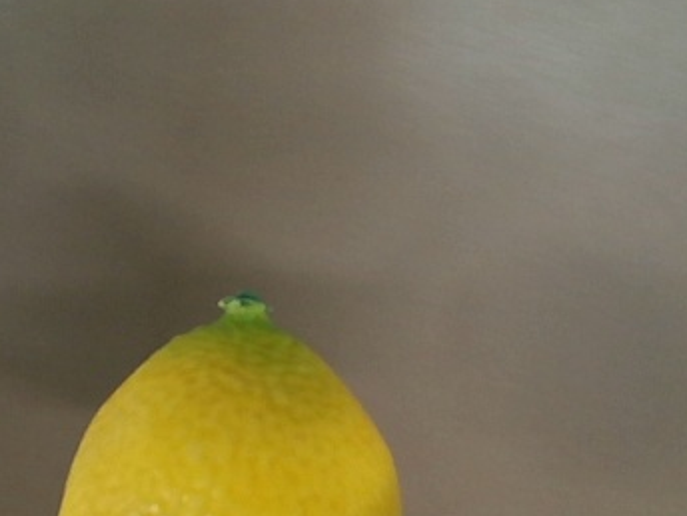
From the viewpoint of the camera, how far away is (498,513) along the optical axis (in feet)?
0.97

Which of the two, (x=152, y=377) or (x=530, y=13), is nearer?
(x=152, y=377)

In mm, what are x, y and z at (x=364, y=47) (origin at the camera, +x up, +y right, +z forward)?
(67, 6, 252)

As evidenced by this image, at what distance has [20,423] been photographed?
291mm

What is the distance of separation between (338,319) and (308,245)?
0.096ft

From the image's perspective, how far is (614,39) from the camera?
0.25 meters

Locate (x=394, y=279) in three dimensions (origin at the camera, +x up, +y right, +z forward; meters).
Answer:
(-0.008, 0.017, 0.273)

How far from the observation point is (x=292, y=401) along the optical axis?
123 mm

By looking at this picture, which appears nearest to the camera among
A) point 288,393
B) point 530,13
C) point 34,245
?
point 288,393

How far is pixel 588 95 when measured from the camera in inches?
10.05

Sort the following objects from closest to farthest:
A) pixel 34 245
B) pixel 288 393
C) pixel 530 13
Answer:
pixel 288 393
pixel 530 13
pixel 34 245

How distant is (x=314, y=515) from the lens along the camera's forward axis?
0.367ft

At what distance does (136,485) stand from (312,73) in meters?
0.17

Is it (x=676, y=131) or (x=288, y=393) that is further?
(x=676, y=131)

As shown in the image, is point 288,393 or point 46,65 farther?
point 46,65

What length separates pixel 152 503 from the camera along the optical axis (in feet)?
0.36

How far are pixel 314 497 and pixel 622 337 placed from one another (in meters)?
0.19

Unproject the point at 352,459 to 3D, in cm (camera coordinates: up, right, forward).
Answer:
(-3.2, 0.1, 12.2)

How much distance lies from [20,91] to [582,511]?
255 millimetres

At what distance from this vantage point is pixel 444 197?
10.42 inches

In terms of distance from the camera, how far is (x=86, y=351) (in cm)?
28.2

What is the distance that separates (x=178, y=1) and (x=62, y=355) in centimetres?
13.4

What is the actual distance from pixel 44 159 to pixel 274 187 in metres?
0.08
